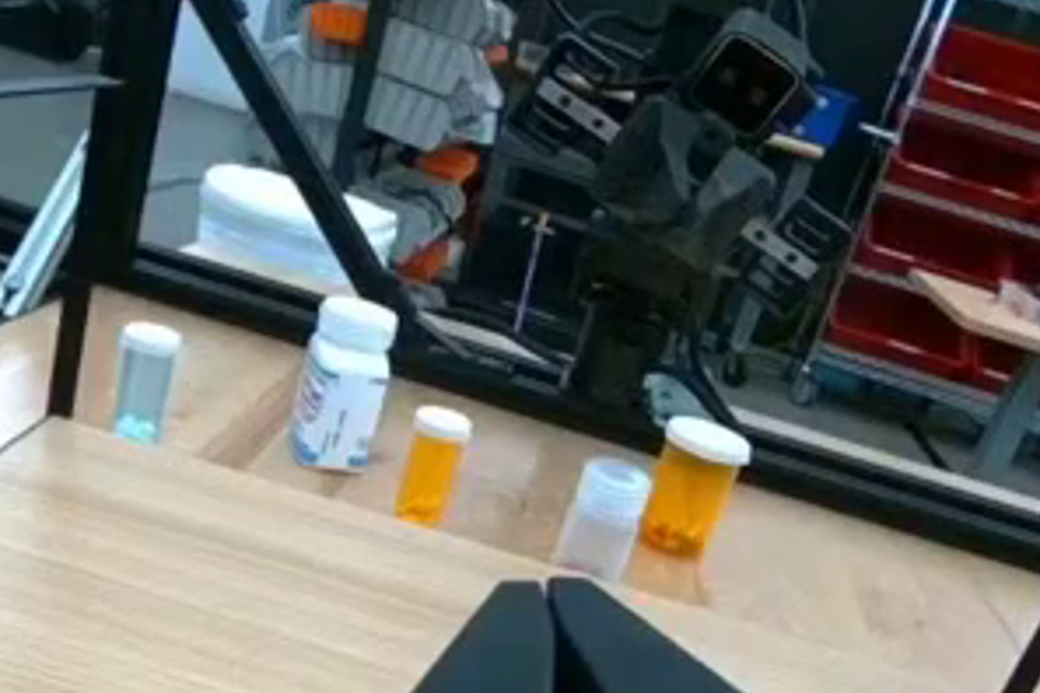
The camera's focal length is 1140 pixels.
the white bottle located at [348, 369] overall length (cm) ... 8.7
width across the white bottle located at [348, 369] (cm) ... 4.4
